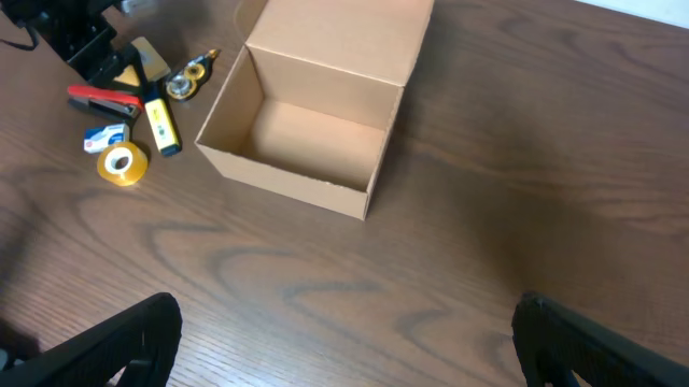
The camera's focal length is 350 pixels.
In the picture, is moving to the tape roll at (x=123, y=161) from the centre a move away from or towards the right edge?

away from

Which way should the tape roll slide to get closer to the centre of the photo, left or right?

right

